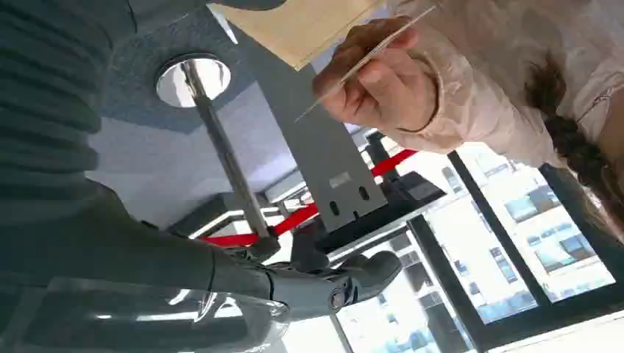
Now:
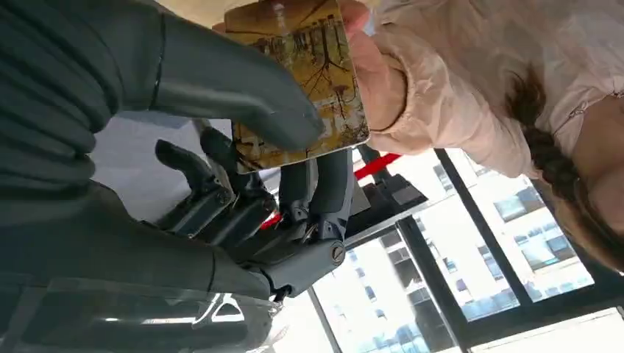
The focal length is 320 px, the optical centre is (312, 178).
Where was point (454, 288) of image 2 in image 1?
[468, 291]
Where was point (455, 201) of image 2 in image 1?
[467, 202]
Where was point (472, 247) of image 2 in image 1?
[483, 249]
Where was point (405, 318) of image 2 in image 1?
[417, 323]
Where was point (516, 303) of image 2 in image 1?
[533, 304]
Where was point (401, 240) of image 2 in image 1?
[411, 243]
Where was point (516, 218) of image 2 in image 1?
[528, 218]
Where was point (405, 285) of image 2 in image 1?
[416, 289]
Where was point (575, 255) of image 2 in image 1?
[593, 254]
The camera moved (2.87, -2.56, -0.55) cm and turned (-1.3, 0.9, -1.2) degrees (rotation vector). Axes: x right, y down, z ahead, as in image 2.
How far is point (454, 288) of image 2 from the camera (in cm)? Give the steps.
Same point in image 1: (468, 291)
Lens distortion: small
Corrected for the turn = (468, 291) rotated by (1.3, -0.9, 1.2) degrees = (458, 285)
Parallax in x = 458 - 454 = 4 px, too small to triangulate
Depth by eye ≈ 268.4 cm
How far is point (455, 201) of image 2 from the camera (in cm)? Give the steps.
Same point in image 1: (467, 202)
Lens distortion: small
Corrected for the turn = (467, 202) rotated by (1.3, -0.9, 1.2) degrees = (460, 198)
Parallax in x = 460 - 455 = 5 px, too small to triangulate
Depth by eye ≈ 277.8 cm
